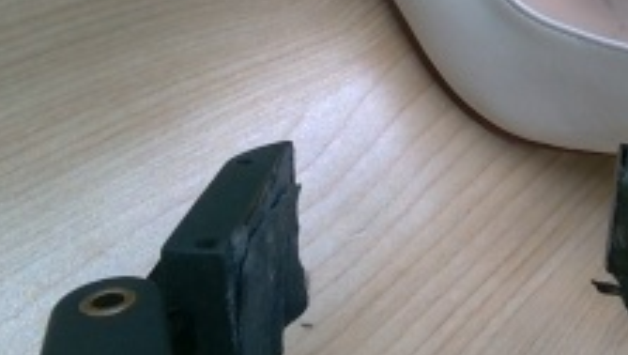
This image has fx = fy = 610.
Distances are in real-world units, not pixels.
Question: Work out how far the spot at [491, 336] is from the spot at [142, 164]. No need to be exact. Use a full sentence.
Answer: From the spot at [491, 336] to the spot at [142, 164] it is 0.10 metres.

Question: What distance separates the spot at [482, 263] from the camera? No need to be exact. Use a full sentence.
Answer: From the viewpoint of this photo, the spot at [482, 263] is 0.16 metres away.

Question: What is the distance between the camera and the spot at [494, 328]? No need to be exact. Use a full sentence.
Answer: The depth at the spot at [494, 328] is 0.16 metres.

Question: The spot at [561, 116] and the spot at [494, 328]: distance? No need to be exact. Use a full sentence.
Answer: The actual distance between the spot at [561, 116] and the spot at [494, 328] is close to 0.06 metres.

Question: distance the spot at [482, 263] and the spot at [466, 145]
No need to be exact. Use a full sentence.
Answer: distance from the spot at [482, 263] to the spot at [466, 145] is roughly 0.04 metres

Question: How much distance separates the camera from the spot at [142, 164]? No need to be exact. Use a full sentence.
Answer: Seen from the camera, the spot at [142, 164] lies at a depth of 0.15 metres.

Question: What depth would a depth sensor at the camera report for the spot at [561, 116]? No need to be exact. Use a full sentence.
Answer: In camera coordinates, the spot at [561, 116] has a depth of 0.16 metres.

